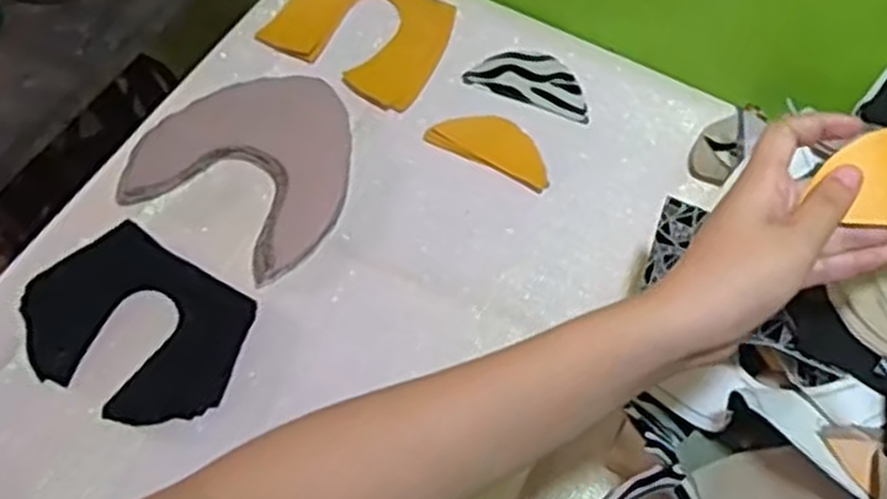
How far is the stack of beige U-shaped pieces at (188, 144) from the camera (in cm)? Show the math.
Endpoints: (149, 129), (327, 234)
Physical span ≈ 17.2 cm
Apparent span = sqrt((327 - 149)^2 + (234 - 129)^2) = 207 px
Focal length ≈ 880 px
Distance = focal length * physical span / apparent span = 880 * 17.2 / 207 = 73.1 cm
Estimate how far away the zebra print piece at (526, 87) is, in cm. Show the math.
Endpoints: (462, 75), (589, 120)
Physical span ≈ 12.1 cm
Apparent span = sqrt((589 - 462)^2 + (120 - 75)^2) = 135 px
Distance = focal length * physical span / apparent span = 880 * 12.1 / 135 = 78.9 cm
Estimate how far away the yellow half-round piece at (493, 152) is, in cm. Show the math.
Endpoints: (427, 128), (548, 183)
Physical span ≈ 11.3 cm
Apparent span = sqrt((548 - 427)^2 + (183 - 128)^2) = 133 px
Distance = focal length * physical span / apparent span = 880 * 11.3 / 133 = 74.8 cm
